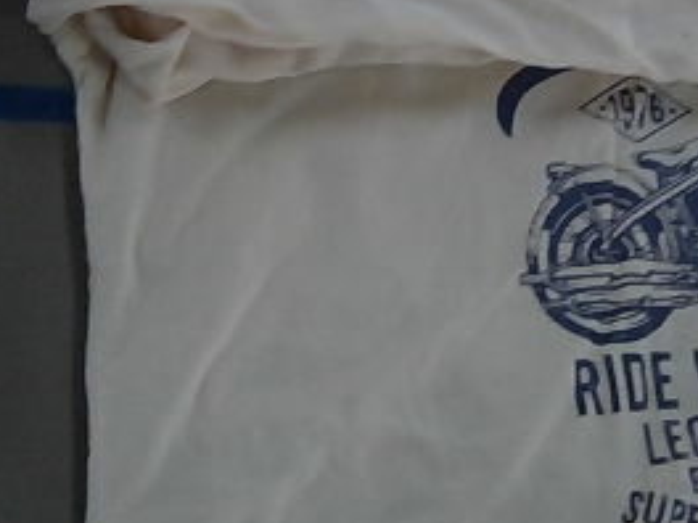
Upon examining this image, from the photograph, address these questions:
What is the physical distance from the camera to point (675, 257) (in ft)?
1.197

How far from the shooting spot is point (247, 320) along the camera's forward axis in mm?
329

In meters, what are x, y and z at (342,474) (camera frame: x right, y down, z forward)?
(-0.002, 0.055, 0.325)

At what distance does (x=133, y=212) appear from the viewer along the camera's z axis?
1.086 feet

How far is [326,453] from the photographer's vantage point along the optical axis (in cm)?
32.5

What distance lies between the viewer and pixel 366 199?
0.348m

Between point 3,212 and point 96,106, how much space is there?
3.8 cm

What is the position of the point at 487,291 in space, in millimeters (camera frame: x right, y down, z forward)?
(39, 9, 346)

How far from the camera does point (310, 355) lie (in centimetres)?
33.1

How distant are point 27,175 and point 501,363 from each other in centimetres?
13.7

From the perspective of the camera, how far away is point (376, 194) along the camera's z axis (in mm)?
349

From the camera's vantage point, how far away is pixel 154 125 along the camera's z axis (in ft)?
1.110

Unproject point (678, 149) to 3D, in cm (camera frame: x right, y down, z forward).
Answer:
(10.2, -3.5, 37.5)

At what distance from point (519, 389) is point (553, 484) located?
0.027 m

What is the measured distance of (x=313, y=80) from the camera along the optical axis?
0.356 meters

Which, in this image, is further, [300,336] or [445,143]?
[445,143]

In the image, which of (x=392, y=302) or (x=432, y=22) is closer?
(x=392, y=302)

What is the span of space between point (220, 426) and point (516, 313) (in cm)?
8.9

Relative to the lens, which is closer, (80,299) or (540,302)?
(80,299)

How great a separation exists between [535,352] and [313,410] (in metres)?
0.065
